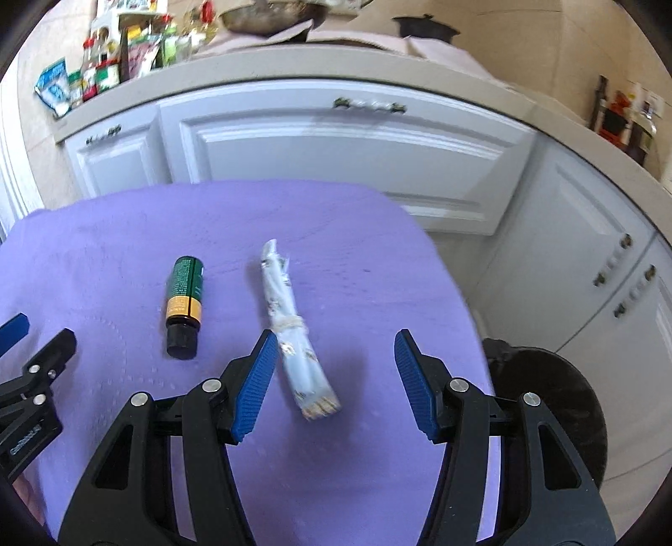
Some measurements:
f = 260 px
Query: What's the 3D distance point 332,65 to the rolled pale wrapper at 293,331?
Options: 0.436 m | 0.918 m | 1.931 m | 4.061 m
Result: 0.436 m
Query: Distance of point 123,277 relative to point 395,395?
Options: 0.231 m | 0.335 m | 0.706 m | 0.486 m
Result: 0.231 m
Query: Depth to the rolled pale wrapper at 293,331, please.
Options: 0.140 m | 0.219 m
Result: 0.140 m
Query: Any idea how far point 529,109 is from point 348,211?
Options: 0.172 m | 0.537 m | 0.304 m
Result: 0.537 m
Query: From the camera's point of view, is point 123,277 more than 0.4 m away?
Options: No | Yes
Result: No
Query: Could you work out the distance between point 356,366 and point 408,92?
Options: 0.935 m | 0.441 m | 1.984 m
Result: 0.441 m
Query: What's the distance from my viewpoint to point 332,65?
Options: 0.550 m | 0.342 m
Result: 0.342 m
Query: Would you say point 356,366 is behind point 348,211, depth-wise, from the camera's view?
Options: No | Yes
Result: No
